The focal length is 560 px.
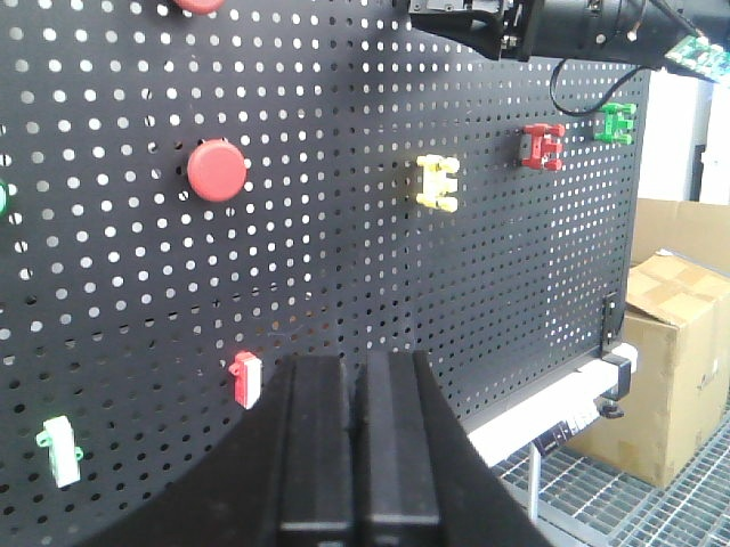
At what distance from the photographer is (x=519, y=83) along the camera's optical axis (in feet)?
1.89

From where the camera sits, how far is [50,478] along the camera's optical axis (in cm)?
35.6

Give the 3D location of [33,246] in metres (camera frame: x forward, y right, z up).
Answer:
(0.321, -0.179, 0.002)

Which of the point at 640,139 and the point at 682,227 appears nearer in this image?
the point at 640,139

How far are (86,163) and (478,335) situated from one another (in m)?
0.43

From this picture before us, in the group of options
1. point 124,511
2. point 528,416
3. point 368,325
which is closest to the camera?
point 124,511

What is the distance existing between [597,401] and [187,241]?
26.47 inches

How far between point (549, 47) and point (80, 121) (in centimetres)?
31.3

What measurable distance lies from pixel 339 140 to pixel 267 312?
0.476 feet

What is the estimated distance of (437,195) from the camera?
47.0 centimetres

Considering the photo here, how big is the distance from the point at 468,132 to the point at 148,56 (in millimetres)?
306

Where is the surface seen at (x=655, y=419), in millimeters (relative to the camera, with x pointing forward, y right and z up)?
(1400, 751, -421)

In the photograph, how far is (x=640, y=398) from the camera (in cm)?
141.4

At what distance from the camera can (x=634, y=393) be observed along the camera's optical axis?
1.41 metres

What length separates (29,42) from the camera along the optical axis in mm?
301

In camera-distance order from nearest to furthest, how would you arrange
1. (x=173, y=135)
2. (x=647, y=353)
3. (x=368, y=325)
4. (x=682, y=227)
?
(x=173, y=135) → (x=368, y=325) → (x=647, y=353) → (x=682, y=227)

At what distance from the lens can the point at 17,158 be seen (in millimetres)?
308

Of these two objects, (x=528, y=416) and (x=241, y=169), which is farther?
(x=528, y=416)

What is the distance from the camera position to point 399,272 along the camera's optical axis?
516mm

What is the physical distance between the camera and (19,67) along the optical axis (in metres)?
0.30

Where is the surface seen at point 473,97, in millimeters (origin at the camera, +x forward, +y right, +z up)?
(534, 117, 144)

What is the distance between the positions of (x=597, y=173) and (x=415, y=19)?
384 mm

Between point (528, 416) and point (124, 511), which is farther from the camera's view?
point (528, 416)
